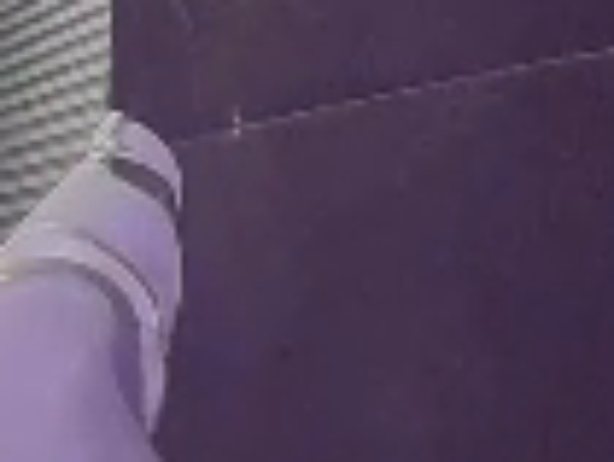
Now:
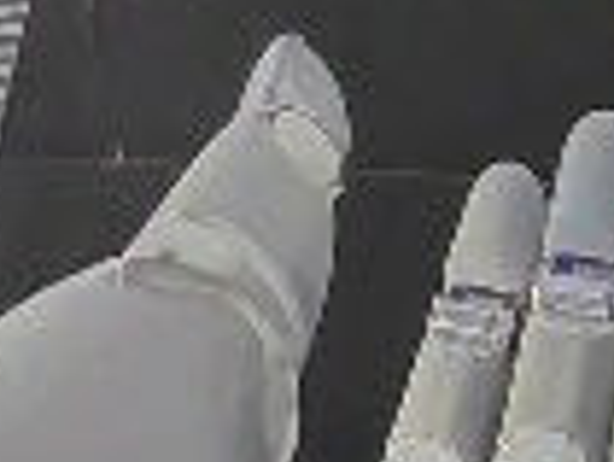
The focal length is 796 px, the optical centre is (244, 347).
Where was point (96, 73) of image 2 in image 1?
[198, 42]
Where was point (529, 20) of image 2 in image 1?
out of view
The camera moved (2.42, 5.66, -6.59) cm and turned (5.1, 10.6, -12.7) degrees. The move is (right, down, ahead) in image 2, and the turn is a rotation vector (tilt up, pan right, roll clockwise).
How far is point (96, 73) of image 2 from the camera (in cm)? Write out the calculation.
Match in image 1: (198, 42)
Lens distortion: too large to triangulate
Depth: about 119.5 cm
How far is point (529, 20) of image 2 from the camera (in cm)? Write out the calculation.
Match in image 1: out of view, so can't triangulate
Depth: about 82.1 cm
